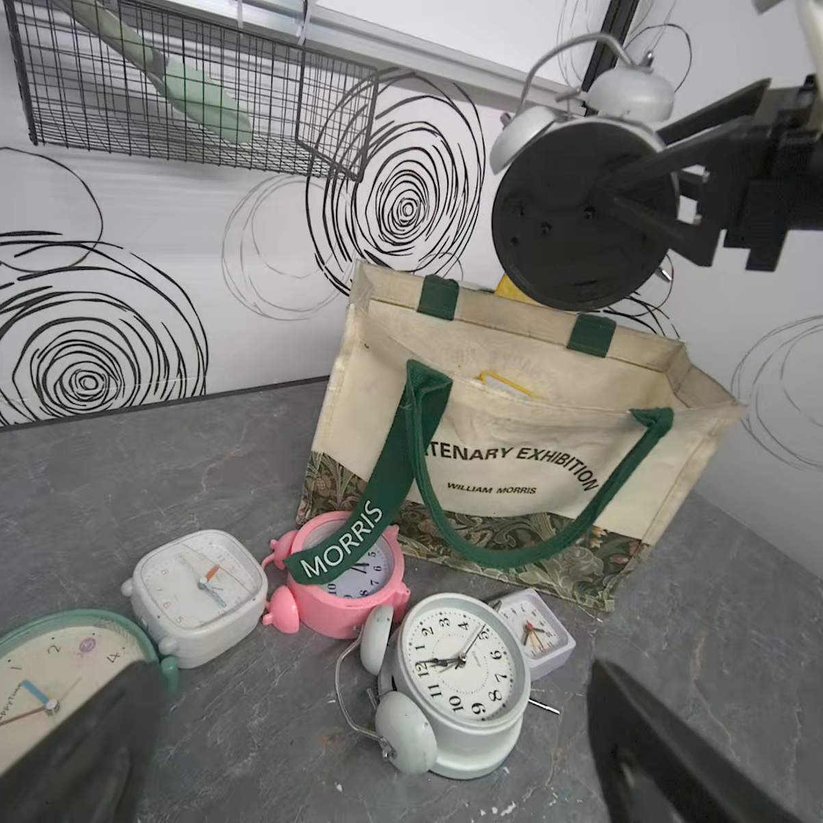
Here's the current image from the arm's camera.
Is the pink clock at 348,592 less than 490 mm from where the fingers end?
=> Yes
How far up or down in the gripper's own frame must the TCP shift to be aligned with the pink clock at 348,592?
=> Down 223 mm
